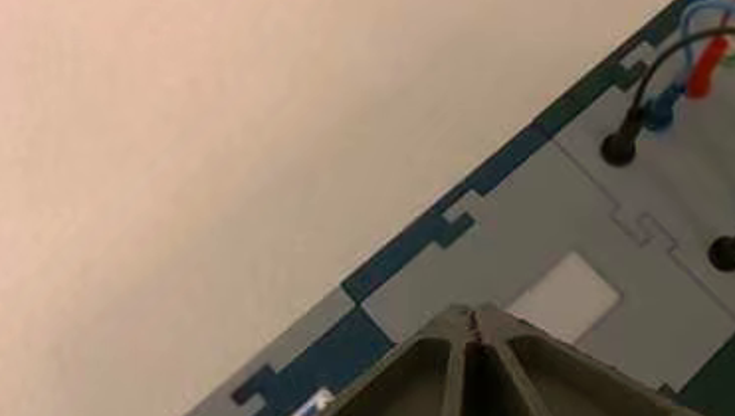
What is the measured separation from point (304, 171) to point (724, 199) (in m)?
0.193

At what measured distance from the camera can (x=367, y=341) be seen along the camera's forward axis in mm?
312

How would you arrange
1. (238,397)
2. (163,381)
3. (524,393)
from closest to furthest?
(524,393), (238,397), (163,381)

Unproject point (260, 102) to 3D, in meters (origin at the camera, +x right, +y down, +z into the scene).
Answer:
(-0.053, -0.053, 0.432)

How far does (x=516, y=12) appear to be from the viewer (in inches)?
17.80

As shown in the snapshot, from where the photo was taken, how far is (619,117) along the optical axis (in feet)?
1.122

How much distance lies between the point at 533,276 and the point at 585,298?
2.1cm

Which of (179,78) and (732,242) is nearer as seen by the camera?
(732,242)

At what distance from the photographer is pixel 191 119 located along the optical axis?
42.8 centimetres

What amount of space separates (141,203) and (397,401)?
0.335 meters

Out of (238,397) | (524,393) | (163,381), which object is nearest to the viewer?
(524,393)

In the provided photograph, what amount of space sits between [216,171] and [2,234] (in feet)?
0.333

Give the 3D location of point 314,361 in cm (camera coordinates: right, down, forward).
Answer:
(-1.8, 5.5, 31.0)

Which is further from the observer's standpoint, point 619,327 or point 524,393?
point 619,327

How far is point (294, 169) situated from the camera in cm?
41.9

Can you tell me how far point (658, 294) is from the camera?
0.318 metres

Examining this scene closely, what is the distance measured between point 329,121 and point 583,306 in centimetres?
16.9

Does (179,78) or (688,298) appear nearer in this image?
(688,298)

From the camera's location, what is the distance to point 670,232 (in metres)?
0.326

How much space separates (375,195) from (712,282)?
162 millimetres

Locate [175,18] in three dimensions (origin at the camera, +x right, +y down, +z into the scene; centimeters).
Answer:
(-9.8, -9.8, 44.8)

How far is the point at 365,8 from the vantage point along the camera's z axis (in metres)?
0.452

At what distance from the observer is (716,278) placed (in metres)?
0.320
